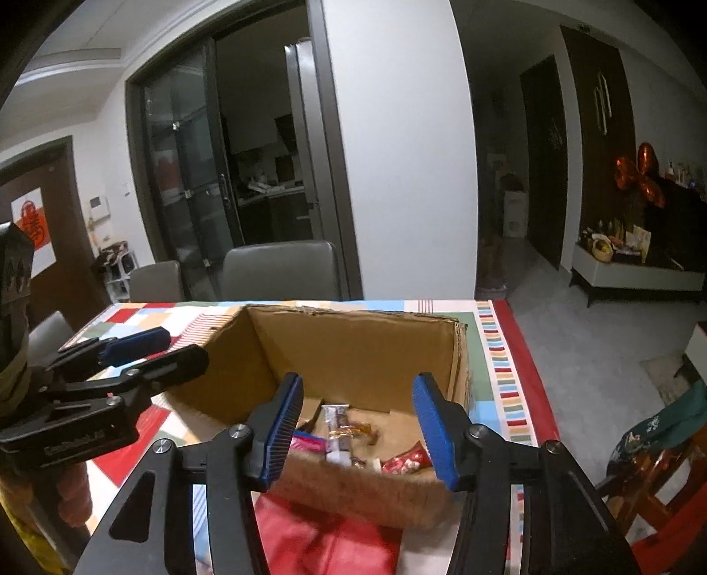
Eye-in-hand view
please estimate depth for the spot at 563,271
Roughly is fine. Approximately 2.02 meters
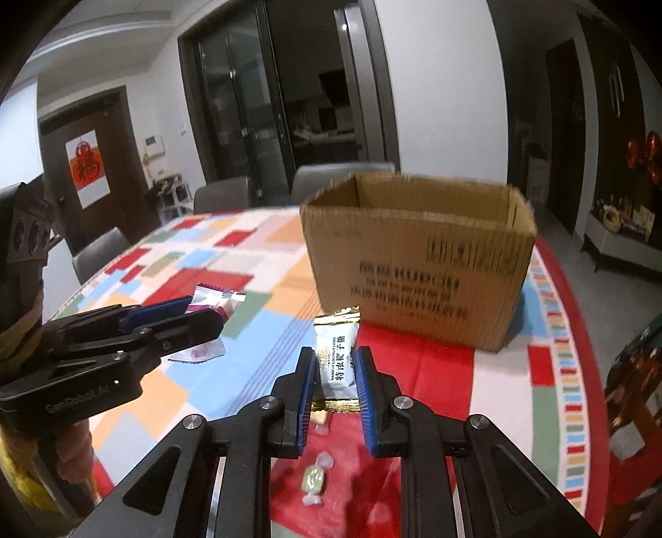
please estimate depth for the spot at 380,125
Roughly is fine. Approximately 1.22 meters
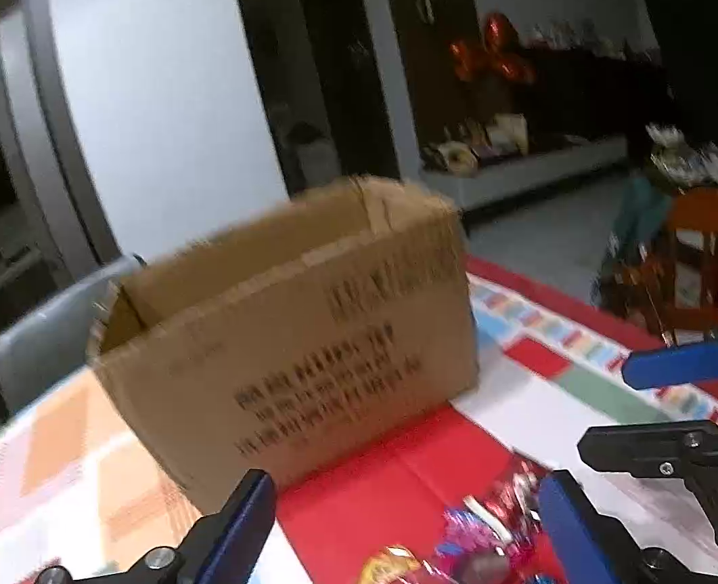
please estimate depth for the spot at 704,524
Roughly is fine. Approximately 0.15 meters
